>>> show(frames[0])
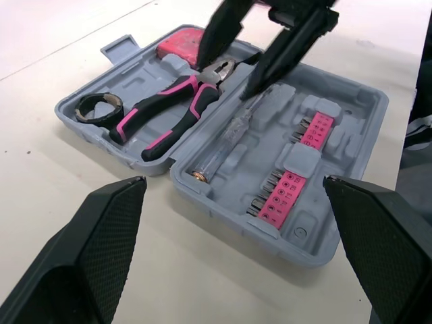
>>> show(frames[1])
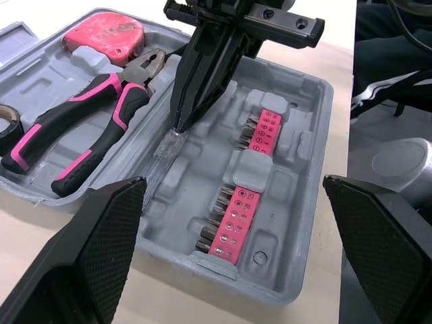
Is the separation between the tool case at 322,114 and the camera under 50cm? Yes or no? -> Yes.
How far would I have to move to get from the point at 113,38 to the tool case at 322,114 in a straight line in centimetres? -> About 20.0cm.
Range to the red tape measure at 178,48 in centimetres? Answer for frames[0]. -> About 30.1cm.
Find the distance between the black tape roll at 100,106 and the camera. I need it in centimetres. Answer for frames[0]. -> About 24.9cm.
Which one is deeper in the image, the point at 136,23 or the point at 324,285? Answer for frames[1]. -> The point at 136,23.
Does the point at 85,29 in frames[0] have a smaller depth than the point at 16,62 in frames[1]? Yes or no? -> No.
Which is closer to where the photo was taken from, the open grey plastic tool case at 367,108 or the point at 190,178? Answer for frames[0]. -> The point at 190,178.
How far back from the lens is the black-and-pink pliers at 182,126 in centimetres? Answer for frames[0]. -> About 22.6cm.
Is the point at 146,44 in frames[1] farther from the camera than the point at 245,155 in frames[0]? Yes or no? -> Yes.
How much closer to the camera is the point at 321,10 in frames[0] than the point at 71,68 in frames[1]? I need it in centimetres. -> 5.7cm.
